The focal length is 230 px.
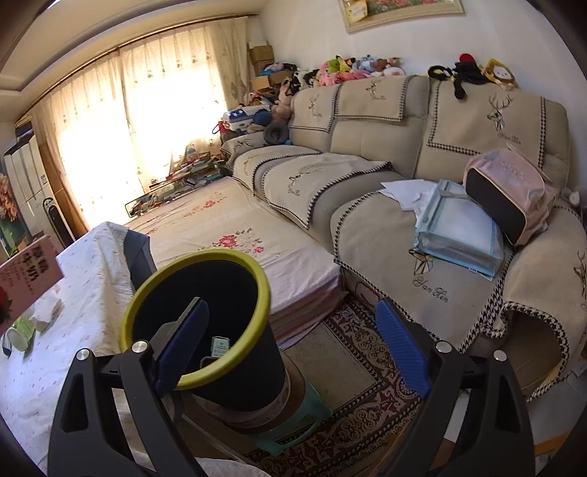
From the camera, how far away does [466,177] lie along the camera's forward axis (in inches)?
21.03

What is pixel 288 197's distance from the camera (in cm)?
113.0

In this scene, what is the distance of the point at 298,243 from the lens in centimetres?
113.6

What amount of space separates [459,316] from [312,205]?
71.7 cm

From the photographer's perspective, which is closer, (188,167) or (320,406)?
(320,406)

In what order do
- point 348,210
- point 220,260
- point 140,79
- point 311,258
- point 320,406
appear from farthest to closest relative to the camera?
point 140,79
point 311,258
point 348,210
point 320,406
point 220,260

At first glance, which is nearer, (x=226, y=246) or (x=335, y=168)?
(x=335, y=168)

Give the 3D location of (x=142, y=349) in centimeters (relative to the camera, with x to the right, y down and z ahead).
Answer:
(-5.5, 4.1, 6.3)

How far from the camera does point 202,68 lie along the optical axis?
2021 millimetres

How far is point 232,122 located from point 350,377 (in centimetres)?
231.2

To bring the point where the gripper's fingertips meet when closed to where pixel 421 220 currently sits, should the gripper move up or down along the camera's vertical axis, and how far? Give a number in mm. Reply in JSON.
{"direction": "up", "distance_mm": 89}

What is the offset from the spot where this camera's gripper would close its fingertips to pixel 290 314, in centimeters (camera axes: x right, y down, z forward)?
(-0.7, 26.3, 74.4)

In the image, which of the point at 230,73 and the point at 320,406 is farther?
the point at 230,73

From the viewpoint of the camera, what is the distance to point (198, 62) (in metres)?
1.946

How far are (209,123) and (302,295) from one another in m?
2.516

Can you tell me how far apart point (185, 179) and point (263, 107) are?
118.0 cm

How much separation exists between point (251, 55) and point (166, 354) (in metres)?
3.194

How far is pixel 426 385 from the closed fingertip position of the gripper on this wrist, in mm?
88

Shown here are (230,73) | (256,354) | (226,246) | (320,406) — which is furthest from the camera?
(230,73)

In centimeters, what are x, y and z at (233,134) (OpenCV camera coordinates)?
(-60.6, -109.0, 211.6)

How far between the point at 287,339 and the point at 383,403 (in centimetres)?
48.7

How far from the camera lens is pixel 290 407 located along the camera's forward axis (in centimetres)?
41.2

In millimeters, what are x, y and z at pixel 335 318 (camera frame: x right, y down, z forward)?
(200, 356, 961)

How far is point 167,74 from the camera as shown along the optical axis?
184.3cm

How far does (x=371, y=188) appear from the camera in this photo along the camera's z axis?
92.5 centimetres

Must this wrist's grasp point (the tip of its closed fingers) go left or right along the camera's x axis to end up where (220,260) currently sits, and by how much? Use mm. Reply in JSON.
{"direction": "left", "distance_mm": 116}

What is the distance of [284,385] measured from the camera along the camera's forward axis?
0.418 meters
